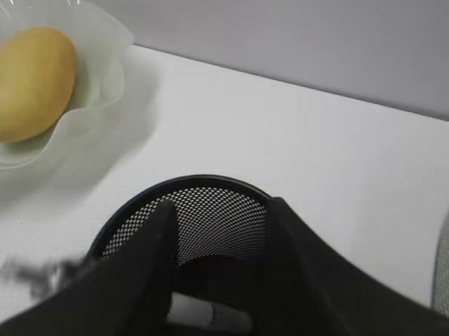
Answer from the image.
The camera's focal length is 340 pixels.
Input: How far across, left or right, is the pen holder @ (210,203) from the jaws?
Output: 0.2 inches left
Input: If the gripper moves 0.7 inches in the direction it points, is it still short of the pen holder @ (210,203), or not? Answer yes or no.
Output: yes
